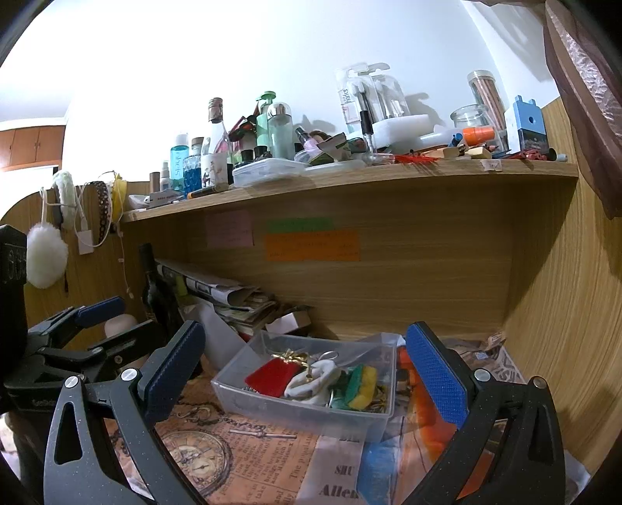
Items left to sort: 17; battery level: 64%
Along the camera's optical axis, how much farther is the spot at pixel <448, 249> than the red velvet pouch at <272, 375>? Report lengths in cm. Digits only.
=> 5.6
Determine whether the spot at pixel <221, 241> is positioned farther from the camera than the spot at pixel <285, 392>. Return a boolean.
=> True
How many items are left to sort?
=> There are 17 items left to sort.
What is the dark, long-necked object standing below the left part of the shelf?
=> A bottle
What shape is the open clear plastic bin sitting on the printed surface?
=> Rectangular
Which one is farther, camera-wise: the spot at pixel <436, 293> or the green-and-yellow sponge at <362, 387>?
=> spot at pixel <436, 293>
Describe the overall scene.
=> A cluttered wooden shelf holds bottles, jars and other small items against a white wall. Below it, a clear plastic bin of mixed objects sits on a surface covered with printed designs, with a stack of papers behind it. Dark gripper arms with blue pads reach in from both sides.
